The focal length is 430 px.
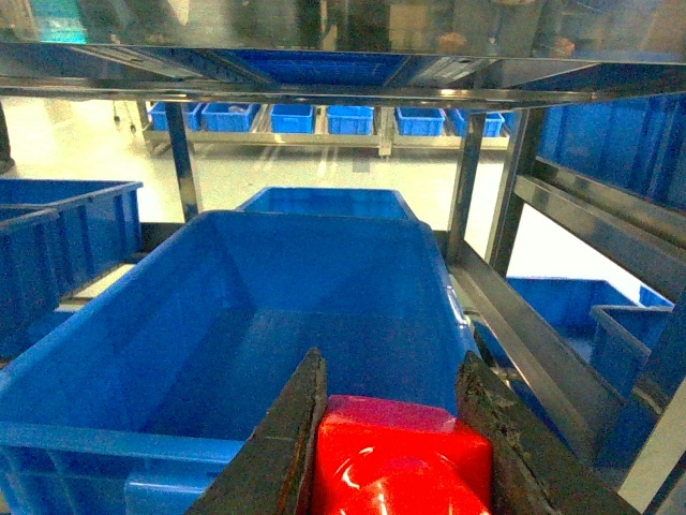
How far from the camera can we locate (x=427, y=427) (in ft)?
0.26

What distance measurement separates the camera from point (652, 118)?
640 mm

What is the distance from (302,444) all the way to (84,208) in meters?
0.93

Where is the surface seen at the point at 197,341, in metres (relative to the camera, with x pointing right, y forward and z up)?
(-0.203, 0.581, -0.100)

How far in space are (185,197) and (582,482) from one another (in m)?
1.08

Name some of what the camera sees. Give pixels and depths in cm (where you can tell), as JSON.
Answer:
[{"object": "tier overhead", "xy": [323, 75]}, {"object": "large dark blue crate", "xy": [215, 323], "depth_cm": 64.1}]

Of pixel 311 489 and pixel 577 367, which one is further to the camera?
pixel 577 367

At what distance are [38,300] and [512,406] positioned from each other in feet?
2.71

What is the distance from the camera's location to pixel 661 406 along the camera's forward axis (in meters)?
0.33

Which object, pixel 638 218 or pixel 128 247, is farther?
pixel 128 247

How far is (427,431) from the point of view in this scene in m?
0.08

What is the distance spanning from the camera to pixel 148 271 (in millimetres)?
450

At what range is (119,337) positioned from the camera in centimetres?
39.5

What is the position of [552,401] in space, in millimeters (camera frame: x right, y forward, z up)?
(265, 556, -174)

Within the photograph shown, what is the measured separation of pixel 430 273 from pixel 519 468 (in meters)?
0.44

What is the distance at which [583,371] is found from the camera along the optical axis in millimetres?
528

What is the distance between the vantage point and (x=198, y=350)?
57.8 cm

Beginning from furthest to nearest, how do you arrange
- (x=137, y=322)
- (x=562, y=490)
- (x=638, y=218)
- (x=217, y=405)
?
(x=638, y=218) → (x=217, y=405) → (x=137, y=322) → (x=562, y=490)
